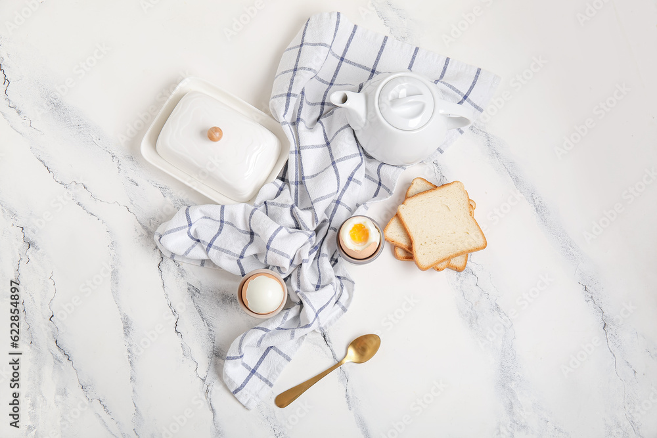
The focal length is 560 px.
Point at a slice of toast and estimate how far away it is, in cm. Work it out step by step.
Pixel: (403, 236)
Edge pixels: (406, 190), (439, 270)
Size in the image = √((439 - 406)² + (270 - 190)²) = 87 px
Actual size ≈ 11.0 cm
Distance = focal length · actual size / size in the image = 560 · 11.0 / 87 = 70.8 cm
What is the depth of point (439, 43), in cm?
75.4
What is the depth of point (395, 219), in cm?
70.7
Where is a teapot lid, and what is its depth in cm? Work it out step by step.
Pixel: (406, 102)
Edge pixels: (385, 83), (427, 121)
Size in the image = √((427 - 385)² + (121 - 83)²) = 57 px
Actual size ≈ 6.4 cm
Distance = focal length · actual size / size in the image = 560 · 6.4 / 57 = 62.9 cm
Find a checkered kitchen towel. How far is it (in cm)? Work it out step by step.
Pixel: (309, 190)
Edge pixels: (224, 377), (382, 35)
Size in the image = √((382 - 224)² + (377 - 35)²) = 377 px
Actual size ≈ 47.0 cm
Distance = focal length · actual size / size in the image = 560 · 47.0 / 377 = 69.8 cm
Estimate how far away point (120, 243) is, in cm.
71.1
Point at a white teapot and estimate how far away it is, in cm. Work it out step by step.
Pixel: (401, 117)
Edge pixels: (331, 101), (469, 123)
Size in the image = √((469 - 331)² + (123 - 101)²) = 140 px
Actual size ≈ 16.1 cm
Distance = focal length · actual size / size in the image = 560 · 16.1 / 140 = 64.4 cm
